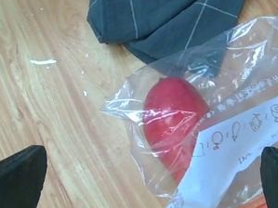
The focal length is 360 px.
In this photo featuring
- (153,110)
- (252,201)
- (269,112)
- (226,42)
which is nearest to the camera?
(252,201)

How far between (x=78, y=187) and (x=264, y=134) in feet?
0.74

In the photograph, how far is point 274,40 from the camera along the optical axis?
0.35 metres

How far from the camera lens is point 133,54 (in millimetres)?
406

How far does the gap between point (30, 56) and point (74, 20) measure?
69 millimetres

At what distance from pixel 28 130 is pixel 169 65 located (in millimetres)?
180

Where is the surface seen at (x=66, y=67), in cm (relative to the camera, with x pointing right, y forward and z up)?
(-8.4, 43.3, 4.3)

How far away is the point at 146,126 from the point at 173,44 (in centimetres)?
10.7

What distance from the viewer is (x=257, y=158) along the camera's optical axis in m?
0.23

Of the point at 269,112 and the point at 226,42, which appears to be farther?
the point at 226,42

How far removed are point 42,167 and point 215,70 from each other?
0.26 metres

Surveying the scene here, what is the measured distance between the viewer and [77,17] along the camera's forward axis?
0.45 metres

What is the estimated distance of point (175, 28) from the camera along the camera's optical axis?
0.39 metres

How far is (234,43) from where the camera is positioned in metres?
0.37

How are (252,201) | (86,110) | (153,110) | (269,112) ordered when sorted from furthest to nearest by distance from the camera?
(86,110)
(153,110)
(269,112)
(252,201)

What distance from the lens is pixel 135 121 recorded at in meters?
0.37

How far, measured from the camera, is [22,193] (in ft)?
0.43

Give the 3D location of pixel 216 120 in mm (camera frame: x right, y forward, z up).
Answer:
(53, 246, -12)

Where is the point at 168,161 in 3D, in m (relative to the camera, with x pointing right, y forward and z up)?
(0.026, 0.313, -0.050)

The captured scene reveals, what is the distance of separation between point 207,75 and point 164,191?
0.13m

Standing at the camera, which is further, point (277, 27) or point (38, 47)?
point (38, 47)

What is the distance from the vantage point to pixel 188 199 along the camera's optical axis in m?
0.24

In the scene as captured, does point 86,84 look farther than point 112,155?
Yes
